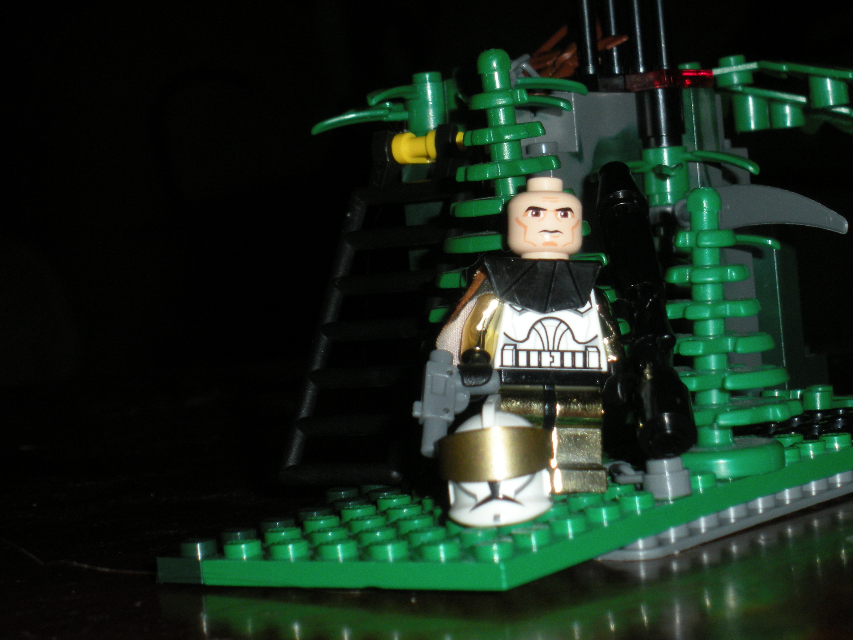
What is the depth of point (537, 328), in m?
0.307
